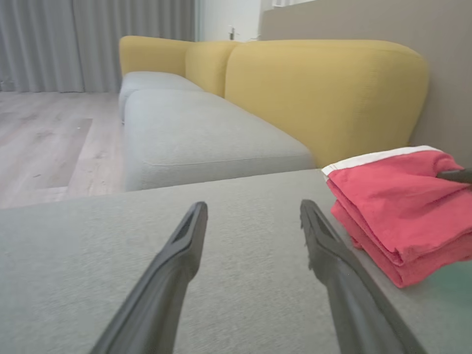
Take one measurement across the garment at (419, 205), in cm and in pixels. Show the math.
Actual span ≈ 14.5 cm
Endpoints: (396, 149), (444, 265)
Apparent span = √((444 − 396)² + (265 − 149)²) = 126 px
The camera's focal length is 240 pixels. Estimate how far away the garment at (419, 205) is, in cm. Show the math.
Depth = focal length × actual span ÷ apparent span = 240 × 14.5 ÷ 126 = 27.6 cm
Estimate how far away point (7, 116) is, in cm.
187.4
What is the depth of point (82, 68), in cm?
294.8
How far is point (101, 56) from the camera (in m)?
2.98
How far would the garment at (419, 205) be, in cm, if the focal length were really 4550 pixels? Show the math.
Depth = focal length × actual span ÷ apparent span = 4550 × 14.5 ÷ 126 = 523.6 cm
